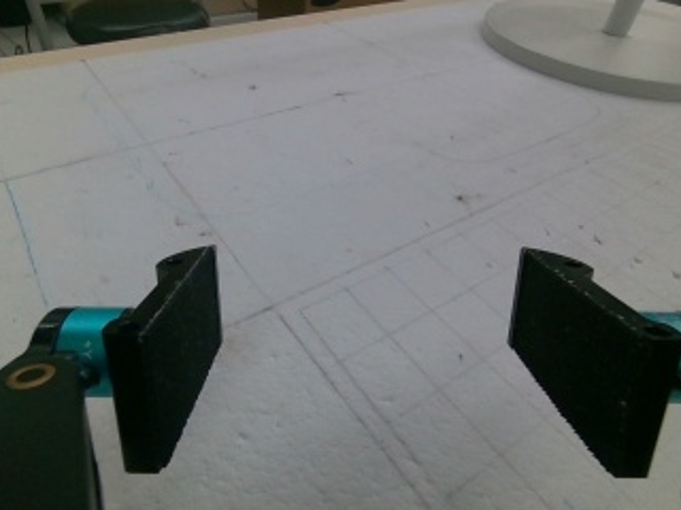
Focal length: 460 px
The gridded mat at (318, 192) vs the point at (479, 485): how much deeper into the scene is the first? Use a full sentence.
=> Subtracting the depth of the point at (479, 485) from that of the gridded mat at (318, 192) gives 3.6 inches.
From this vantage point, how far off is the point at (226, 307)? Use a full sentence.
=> The camera is separated from the point at (226, 307) by 6.2 inches.
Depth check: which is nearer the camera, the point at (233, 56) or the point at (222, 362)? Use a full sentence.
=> Between the point at (233, 56) and the point at (222, 362), the one closer to the camera is the point at (222, 362).
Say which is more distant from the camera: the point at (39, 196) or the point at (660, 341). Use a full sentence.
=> Looking at the point at (39, 196) and the point at (660, 341), the one further back is the point at (39, 196).
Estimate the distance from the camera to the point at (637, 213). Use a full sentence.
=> The z-distance from the camera to the point at (637, 213) is 8.5 inches.
